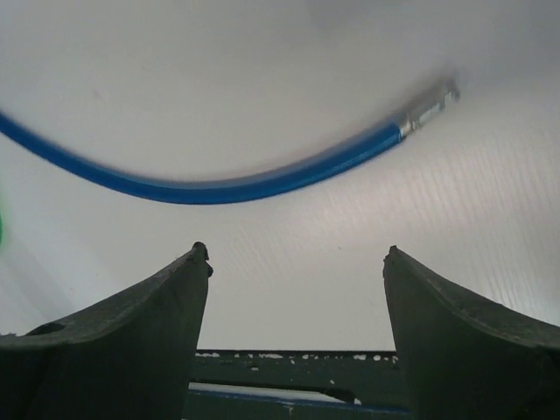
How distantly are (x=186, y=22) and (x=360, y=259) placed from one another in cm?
18.2

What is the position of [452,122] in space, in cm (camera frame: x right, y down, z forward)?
(8.7, -4.4, 18.5)

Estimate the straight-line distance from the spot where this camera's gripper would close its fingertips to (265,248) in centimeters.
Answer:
13.7

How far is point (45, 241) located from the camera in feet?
1.392

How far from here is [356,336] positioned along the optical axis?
0.291 meters

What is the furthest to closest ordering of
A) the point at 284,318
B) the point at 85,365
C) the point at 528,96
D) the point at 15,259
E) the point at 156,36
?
the point at 15,259 → the point at 284,318 → the point at 156,36 → the point at 528,96 → the point at 85,365

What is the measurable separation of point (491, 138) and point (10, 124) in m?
0.382

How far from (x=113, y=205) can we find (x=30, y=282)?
0.822 feet

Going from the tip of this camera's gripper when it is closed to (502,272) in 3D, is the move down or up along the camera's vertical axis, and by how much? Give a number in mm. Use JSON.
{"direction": "down", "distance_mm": 20}

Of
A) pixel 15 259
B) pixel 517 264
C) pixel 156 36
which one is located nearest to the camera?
pixel 517 264

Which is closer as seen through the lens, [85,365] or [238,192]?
[85,365]

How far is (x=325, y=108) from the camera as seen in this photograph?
211 millimetres

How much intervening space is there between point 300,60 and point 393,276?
0.129 m

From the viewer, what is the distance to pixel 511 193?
189mm

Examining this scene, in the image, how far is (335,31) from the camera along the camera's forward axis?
0.189m

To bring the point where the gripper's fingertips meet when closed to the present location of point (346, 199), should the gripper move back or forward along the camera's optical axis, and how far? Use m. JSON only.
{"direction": "forward", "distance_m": 0.085}

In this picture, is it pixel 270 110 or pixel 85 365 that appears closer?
pixel 85 365

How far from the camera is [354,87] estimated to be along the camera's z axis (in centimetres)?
19.8

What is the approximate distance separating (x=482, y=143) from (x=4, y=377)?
20.0 centimetres

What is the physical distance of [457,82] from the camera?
17.6 centimetres

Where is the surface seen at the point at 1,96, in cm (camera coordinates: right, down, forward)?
(-23.5, -9.6, 33.0)

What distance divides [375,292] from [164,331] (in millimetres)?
192

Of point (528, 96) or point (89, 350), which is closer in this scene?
point (89, 350)

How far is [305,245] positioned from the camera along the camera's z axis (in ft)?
0.878

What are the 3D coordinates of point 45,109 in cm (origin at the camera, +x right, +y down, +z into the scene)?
(-19.0, -8.1, 31.4)

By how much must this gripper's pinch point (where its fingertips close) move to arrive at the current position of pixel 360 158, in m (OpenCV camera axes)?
(0.039, -0.046, 0.063)

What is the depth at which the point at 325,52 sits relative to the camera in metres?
0.196
